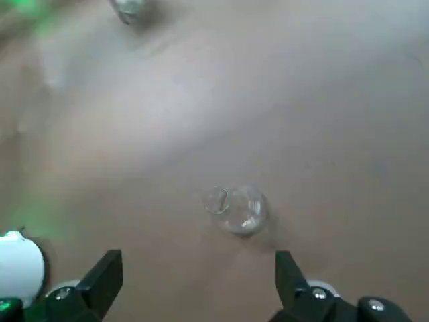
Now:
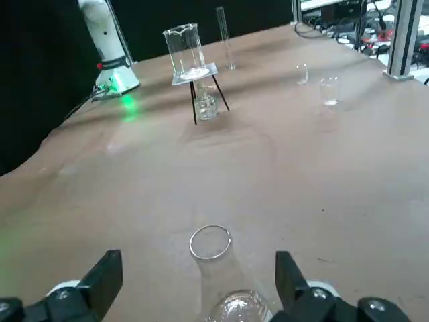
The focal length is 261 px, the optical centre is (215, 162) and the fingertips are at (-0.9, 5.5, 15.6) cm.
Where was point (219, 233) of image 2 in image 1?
[218, 194]
